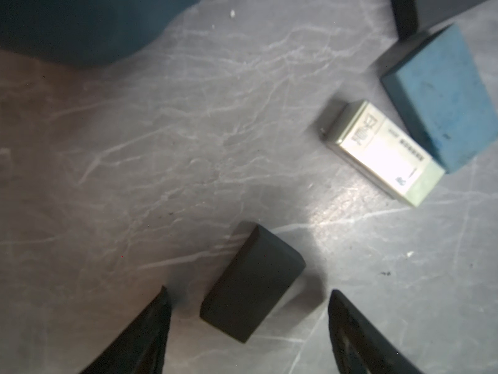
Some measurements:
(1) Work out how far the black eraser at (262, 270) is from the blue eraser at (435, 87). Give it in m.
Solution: 0.090 metres
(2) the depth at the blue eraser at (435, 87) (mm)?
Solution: 74 millimetres
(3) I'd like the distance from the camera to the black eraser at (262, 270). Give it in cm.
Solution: 8.7 centimetres
